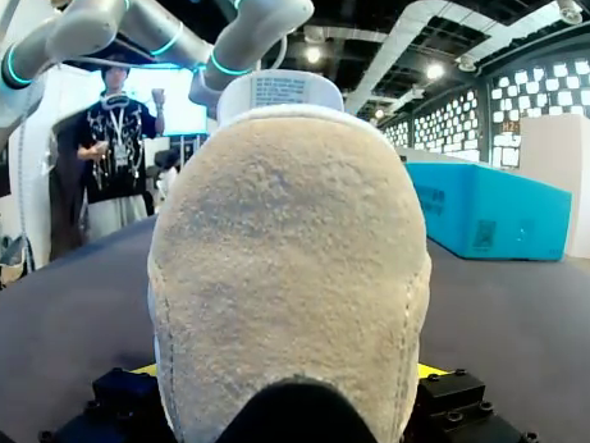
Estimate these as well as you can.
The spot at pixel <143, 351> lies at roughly 14.2 centimetres from the camera.
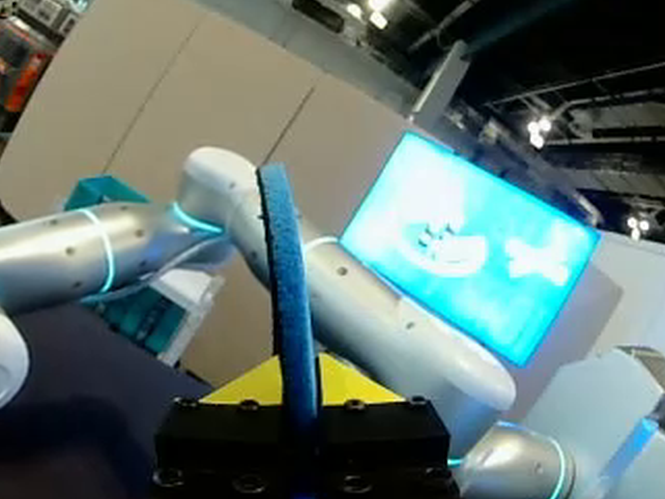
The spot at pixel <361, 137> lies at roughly 214.5 centimetres from the camera.
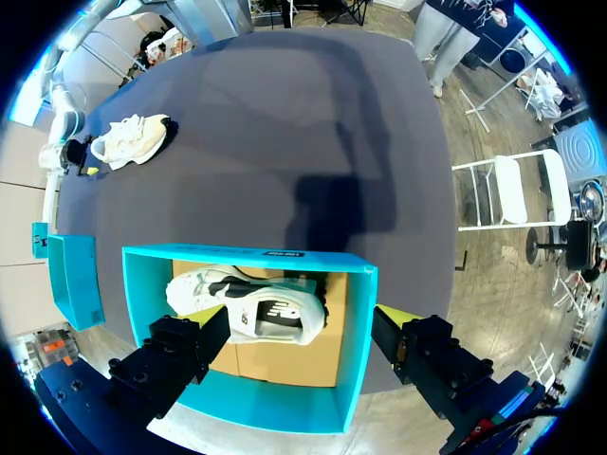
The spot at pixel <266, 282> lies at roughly 31.0 centimetres from the camera.
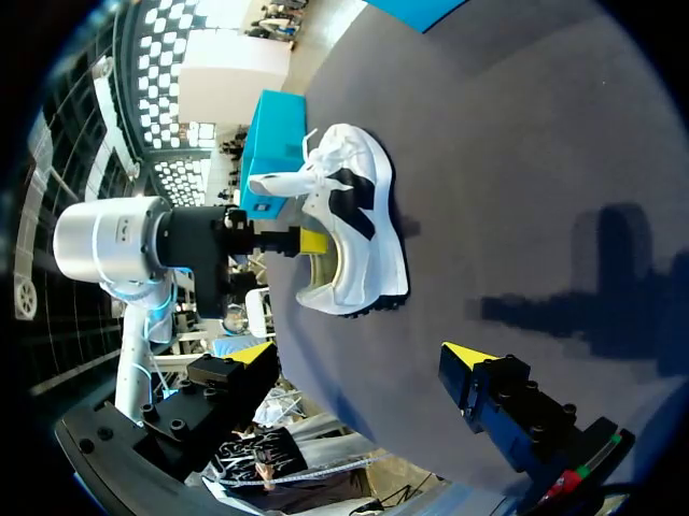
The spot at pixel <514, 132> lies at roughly 14.4 centimetres from the camera.
